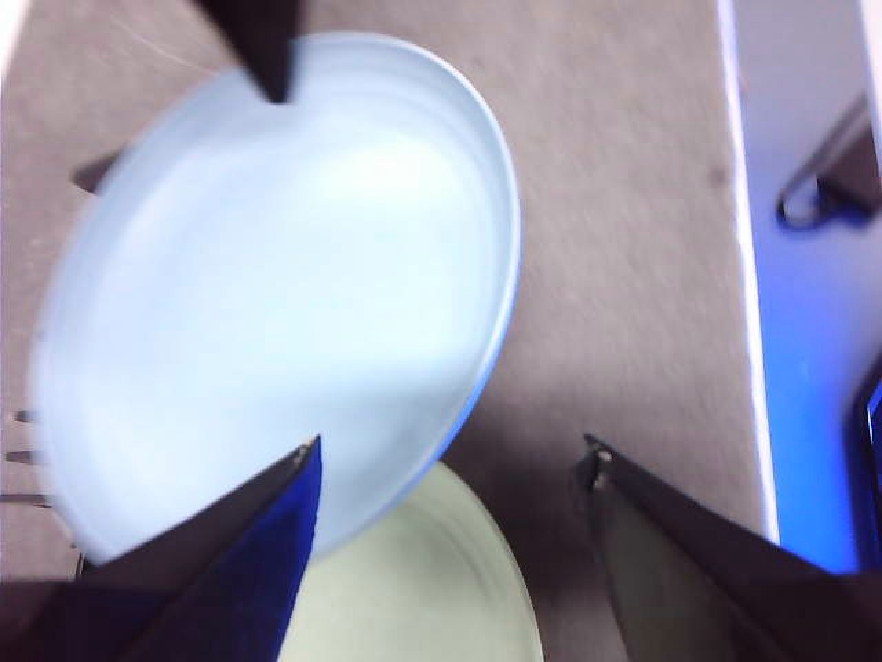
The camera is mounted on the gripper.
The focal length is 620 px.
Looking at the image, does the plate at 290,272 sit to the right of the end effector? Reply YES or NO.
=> NO.
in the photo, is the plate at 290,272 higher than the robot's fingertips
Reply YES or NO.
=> YES.
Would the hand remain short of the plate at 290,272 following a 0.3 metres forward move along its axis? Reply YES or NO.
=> NO.
